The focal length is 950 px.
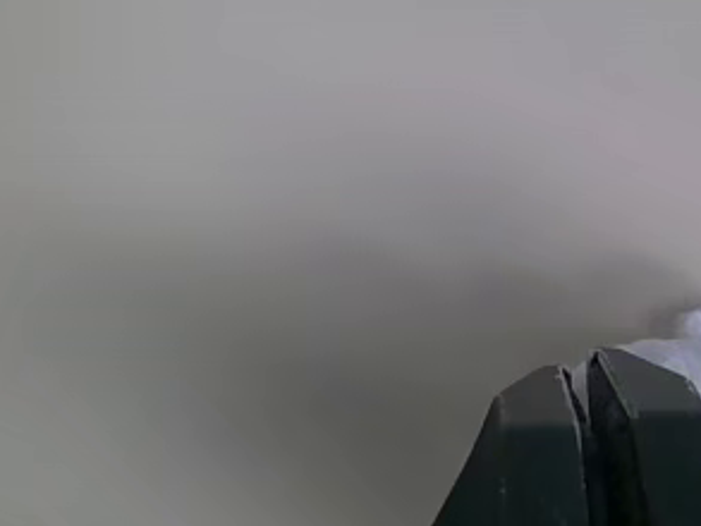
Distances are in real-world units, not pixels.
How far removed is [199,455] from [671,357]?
5.7 centimetres

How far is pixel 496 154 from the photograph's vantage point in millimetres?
147

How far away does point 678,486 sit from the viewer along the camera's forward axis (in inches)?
2.54

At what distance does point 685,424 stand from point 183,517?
5.7 cm

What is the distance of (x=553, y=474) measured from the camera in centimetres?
6.8

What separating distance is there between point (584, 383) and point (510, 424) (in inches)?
1.10

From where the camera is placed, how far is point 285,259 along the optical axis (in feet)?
0.419

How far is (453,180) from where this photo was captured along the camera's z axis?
0.466 ft

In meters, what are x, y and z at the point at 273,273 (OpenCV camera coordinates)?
(-0.010, 0.002, 0.125)

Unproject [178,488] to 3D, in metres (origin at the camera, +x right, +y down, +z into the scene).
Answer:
(-0.019, 0.025, 0.105)

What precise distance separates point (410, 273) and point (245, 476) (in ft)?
0.124

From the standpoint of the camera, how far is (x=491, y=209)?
139mm

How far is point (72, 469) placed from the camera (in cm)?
10.7

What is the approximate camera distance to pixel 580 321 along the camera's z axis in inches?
4.99

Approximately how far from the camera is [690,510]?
63mm

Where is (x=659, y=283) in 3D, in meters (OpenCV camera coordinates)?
(0.045, 0.003, 0.133)
